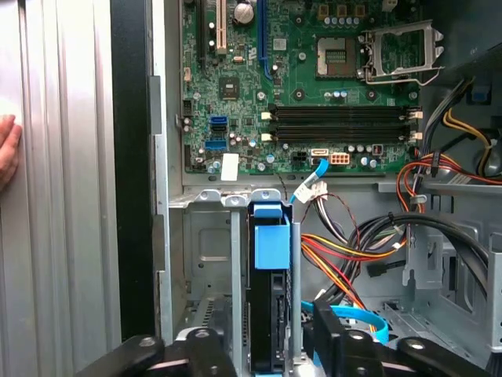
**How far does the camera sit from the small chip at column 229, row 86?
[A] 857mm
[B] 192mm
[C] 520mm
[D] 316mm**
[D] 316mm

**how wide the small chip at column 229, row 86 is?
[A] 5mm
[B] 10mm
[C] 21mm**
[C] 21mm

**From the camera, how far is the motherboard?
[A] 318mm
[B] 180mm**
[A] 318mm

